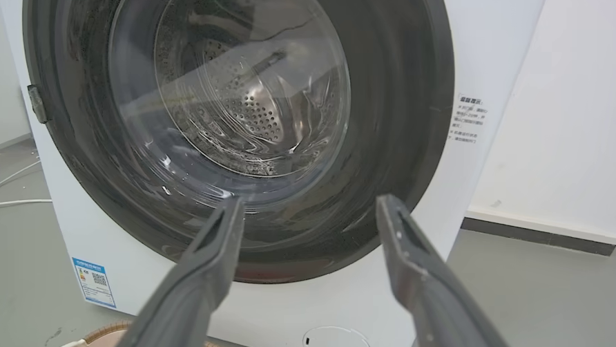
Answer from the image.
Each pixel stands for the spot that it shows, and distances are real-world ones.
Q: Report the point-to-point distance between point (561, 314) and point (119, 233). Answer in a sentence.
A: As the crow flies, point (561, 314) to point (119, 233) is 99.0 centimeters.
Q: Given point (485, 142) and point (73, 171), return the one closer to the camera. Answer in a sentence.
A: Comparing how far point (485, 142) and point (73, 171) are from the camera, the nearer is point (485, 142).
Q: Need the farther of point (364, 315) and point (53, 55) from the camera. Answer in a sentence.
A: Comparing point (53, 55) and point (364, 315), the more distant object is point (364, 315).
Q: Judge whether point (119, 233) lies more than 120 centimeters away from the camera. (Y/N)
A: N
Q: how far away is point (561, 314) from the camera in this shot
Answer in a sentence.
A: The camera sees point (561, 314) at a depth of 80.5 centimeters.
